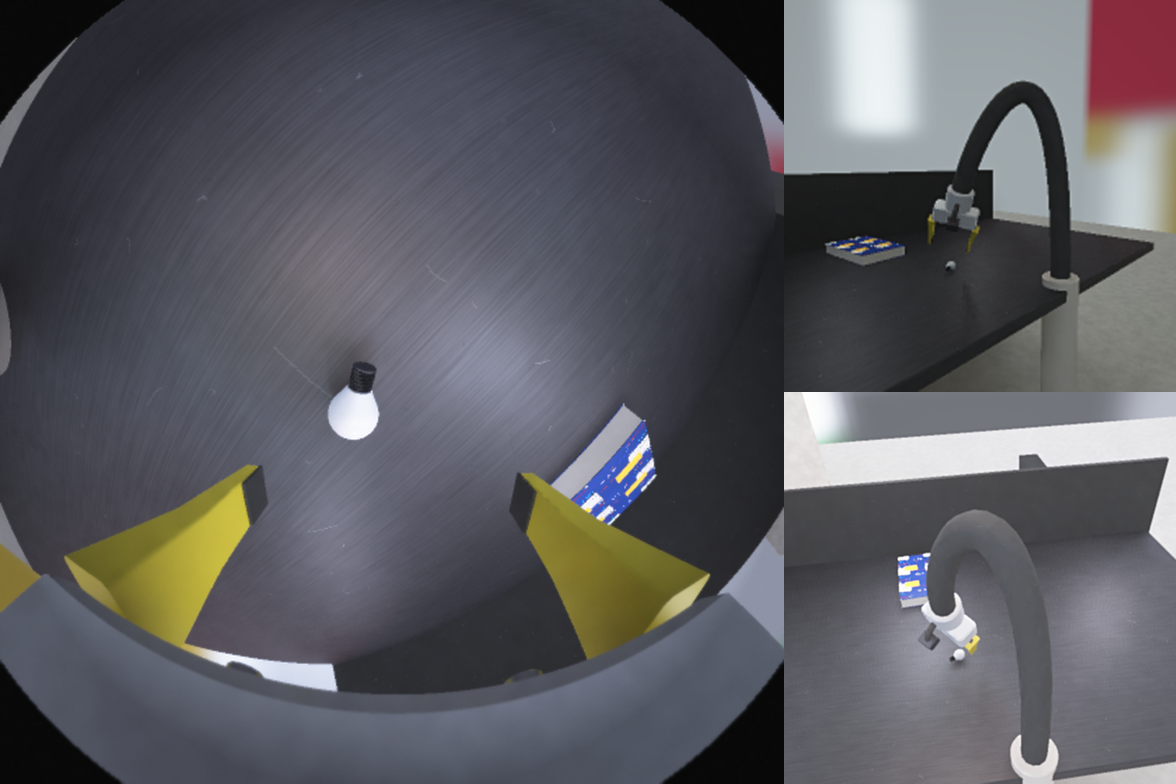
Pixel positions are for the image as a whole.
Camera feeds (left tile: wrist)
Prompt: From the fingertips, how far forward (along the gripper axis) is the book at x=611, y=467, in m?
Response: Roughly 0.119 m ahead of the tips.

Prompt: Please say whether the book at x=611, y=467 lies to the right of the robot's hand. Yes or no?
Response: yes

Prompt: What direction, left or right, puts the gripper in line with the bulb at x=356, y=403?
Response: My answer: left.

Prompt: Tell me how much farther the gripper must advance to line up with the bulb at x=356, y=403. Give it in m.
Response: 0.036 m from the fingertips.

